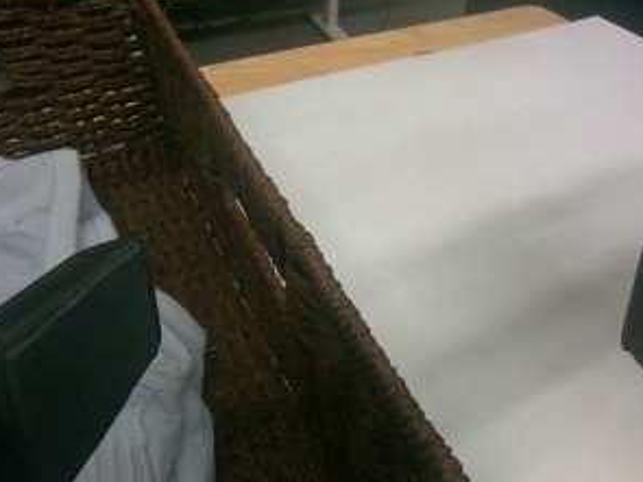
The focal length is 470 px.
- the point at (x=478, y=75) rearward offset from the point at (x=234, y=299) (cm): 19.5
- depth to the point at (x=138, y=330) (cm): 8.3
- 3D distance between the point at (x=478, y=75) and the point at (x=234, y=334) (cm): 36.5
- sensor-to-point at (x=404, y=138) distance (cm): 39.0
- distance between the point at (x=138, y=330) and the point at (x=234, y=299) (cm): 19.1
- nearer of the point at (x=105, y=302) and the point at (x=234, y=334): point at (x=105, y=302)
- the point at (x=526, y=317) observed depth (cm): 27.6
